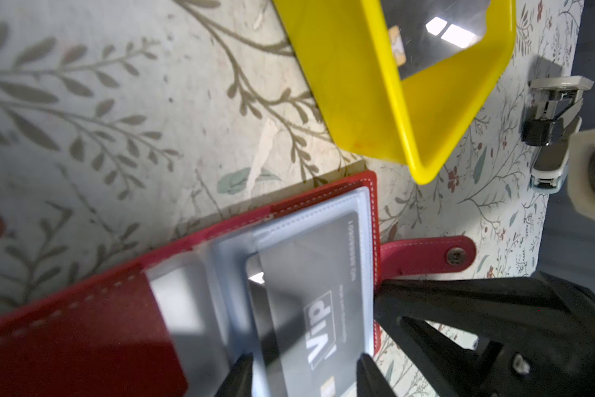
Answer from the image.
sideways and vertical correction to aim the gripper at the yellow tray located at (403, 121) in millimeters?
=> 28 millimeters to the right; 78 millimeters up
Should the hand be moved left or right to match up with the red card holder located at (65, 378)?
=> left
How far must the end effector move forward until its tips are level with the yellow tray in millimeters?
=> 14 millimeters
